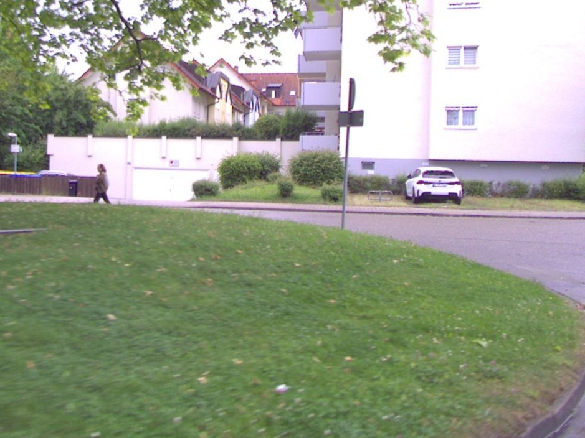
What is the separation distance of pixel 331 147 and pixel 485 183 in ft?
23.2

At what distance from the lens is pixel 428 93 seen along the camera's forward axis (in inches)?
1236

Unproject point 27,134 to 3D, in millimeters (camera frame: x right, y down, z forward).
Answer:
(-19694, -6050, 43547)

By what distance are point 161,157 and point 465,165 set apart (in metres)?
17.4

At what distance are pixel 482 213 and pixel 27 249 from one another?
18290 millimetres

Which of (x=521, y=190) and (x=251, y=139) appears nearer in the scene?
(x=521, y=190)

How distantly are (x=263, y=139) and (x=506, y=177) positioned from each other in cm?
1367

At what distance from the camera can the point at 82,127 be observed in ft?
151

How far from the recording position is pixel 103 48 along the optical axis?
1248cm

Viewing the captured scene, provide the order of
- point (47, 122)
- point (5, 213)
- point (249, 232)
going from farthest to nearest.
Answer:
point (47, 122), point (5, 213), point (249, 232)

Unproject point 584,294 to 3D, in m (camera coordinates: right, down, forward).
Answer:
(3.48, 0.86, 8.32)

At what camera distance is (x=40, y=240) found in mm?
6922

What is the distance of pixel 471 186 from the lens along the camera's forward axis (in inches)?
1193

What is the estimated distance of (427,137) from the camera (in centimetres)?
3156

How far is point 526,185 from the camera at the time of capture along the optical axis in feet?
99.0

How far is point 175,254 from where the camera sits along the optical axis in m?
6.66

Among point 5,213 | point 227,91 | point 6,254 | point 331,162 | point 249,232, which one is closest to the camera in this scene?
point 6,254

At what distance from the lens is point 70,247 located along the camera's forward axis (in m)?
6.54

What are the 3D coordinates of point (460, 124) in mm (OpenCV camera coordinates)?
(7834, -4339, 30877)

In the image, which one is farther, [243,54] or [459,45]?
[459,45]

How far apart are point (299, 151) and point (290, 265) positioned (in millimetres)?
23638

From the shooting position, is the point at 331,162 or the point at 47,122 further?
the point at 47,122

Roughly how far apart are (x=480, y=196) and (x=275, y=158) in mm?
10863
